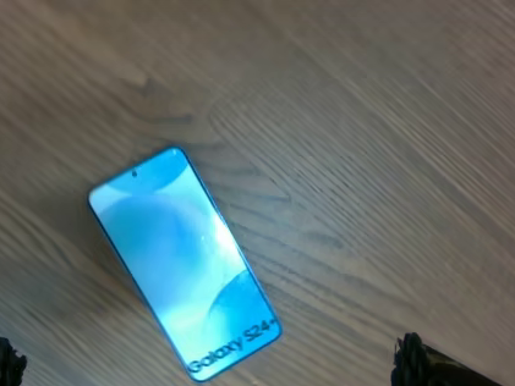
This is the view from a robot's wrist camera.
| the phone at [154, 209] measured width | 7.5 cm. |
| the phone at [154, 209] overall length | 15.7 cm. |
